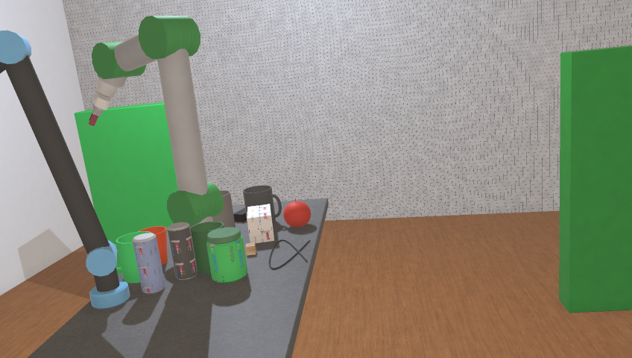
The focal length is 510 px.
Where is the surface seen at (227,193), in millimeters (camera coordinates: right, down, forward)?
(-280, 46, 1625)

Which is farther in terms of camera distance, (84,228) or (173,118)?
(173,118)

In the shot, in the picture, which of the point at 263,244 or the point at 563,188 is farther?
the point at 563,188

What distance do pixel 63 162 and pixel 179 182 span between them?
343 millimetres

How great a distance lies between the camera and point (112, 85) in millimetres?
1512

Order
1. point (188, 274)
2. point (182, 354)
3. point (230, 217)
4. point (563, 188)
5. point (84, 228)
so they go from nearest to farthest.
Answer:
point (182, 354) < point (84, 228) < point (188, 274) < point (230, 217) < point (563, 188)

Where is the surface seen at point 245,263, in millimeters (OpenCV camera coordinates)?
(-169, 203, 1227)

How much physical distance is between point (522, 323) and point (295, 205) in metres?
1.718

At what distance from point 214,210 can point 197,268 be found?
0.183m

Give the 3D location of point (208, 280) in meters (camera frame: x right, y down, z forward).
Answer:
(-0.260, 0.244, 1.235)

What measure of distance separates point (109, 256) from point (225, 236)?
253 mm

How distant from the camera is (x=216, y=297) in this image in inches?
44.66

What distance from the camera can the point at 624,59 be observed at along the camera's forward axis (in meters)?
2.368

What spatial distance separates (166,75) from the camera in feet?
4.244

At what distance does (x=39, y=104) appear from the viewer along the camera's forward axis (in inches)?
40.65

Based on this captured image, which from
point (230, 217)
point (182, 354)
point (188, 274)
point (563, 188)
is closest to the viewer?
point (182, 354)

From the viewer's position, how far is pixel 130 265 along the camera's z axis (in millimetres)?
1253

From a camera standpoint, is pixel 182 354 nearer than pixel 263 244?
Yes

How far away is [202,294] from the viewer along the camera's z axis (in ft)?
3.808

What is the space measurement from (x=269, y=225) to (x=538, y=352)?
64.67 inches

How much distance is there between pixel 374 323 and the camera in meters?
2.792

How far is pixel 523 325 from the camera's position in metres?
2.618

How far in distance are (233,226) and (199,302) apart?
0.501 meters
